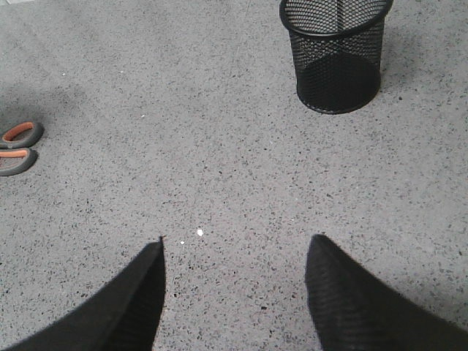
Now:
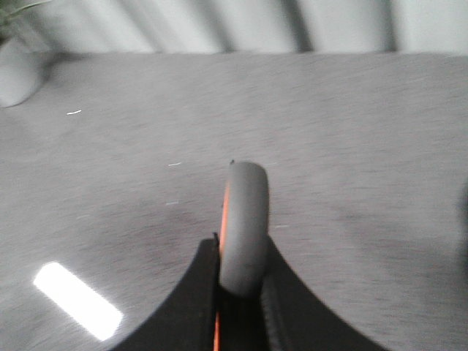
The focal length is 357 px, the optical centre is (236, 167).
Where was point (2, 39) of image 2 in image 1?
out of view
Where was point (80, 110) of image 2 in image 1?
out of view
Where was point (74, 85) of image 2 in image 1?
out of view
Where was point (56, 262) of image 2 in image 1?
out of view
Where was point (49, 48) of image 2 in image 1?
out of view
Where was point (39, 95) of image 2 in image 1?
out of view
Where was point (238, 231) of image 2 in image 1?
moved
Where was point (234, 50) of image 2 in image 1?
out of view
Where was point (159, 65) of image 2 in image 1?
out of view
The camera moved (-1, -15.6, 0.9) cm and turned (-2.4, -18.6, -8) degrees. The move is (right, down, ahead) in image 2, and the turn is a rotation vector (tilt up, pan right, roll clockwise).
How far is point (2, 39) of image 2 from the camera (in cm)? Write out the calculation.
Match in image 1: out of view, so can't triangulate
Depth ≈ 92.9 cm
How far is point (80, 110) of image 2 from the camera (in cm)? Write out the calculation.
Match in image 1: out of view, so can't triangulate
Depth ≈ 80.1 cm
